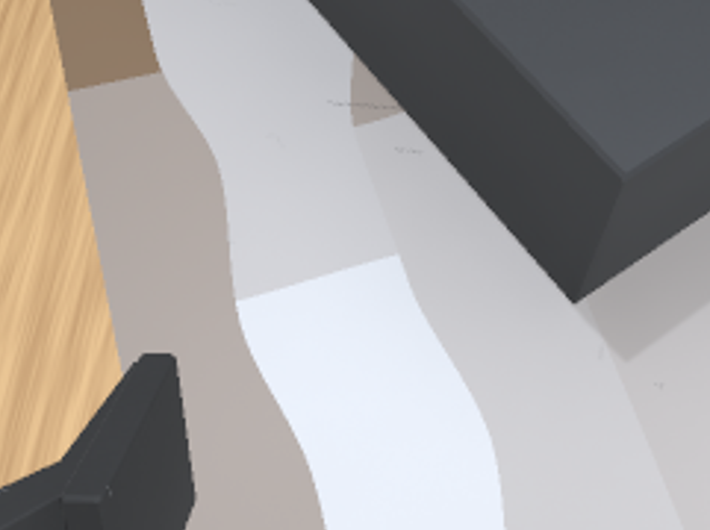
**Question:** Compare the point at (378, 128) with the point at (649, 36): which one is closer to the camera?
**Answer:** The point at (649, 36).

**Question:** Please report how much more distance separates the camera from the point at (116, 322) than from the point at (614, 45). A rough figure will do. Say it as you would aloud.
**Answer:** Three centimetres.

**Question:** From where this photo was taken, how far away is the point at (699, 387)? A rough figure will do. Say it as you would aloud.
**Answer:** Eighteen centimetres.

